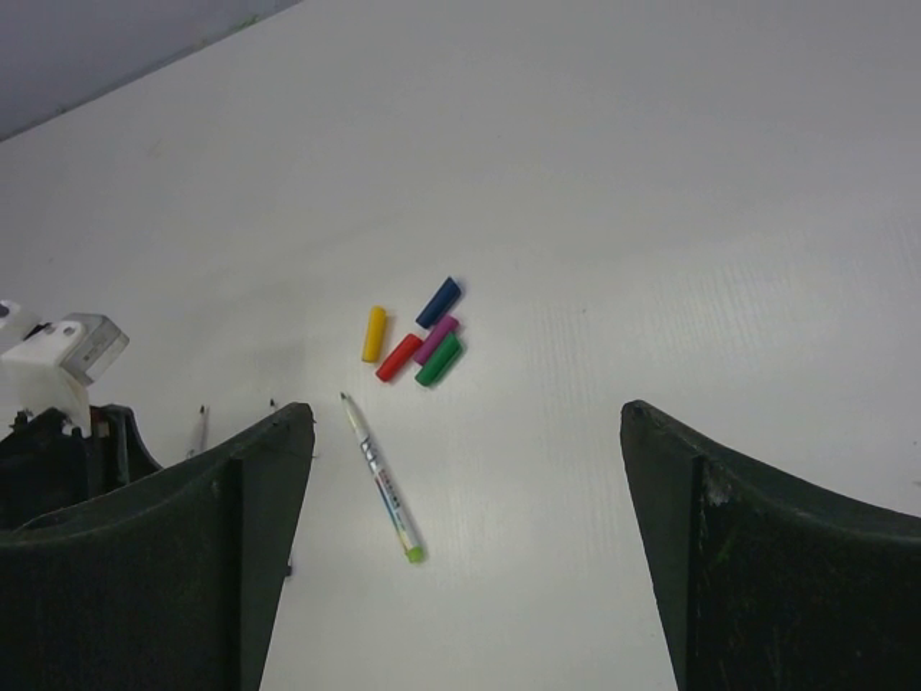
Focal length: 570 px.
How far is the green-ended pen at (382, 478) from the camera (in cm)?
41.6
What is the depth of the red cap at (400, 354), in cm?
42.2
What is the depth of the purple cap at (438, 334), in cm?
41.0
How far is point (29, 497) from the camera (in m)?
0.325
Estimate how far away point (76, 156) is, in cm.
67.0
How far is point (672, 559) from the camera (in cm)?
11.2
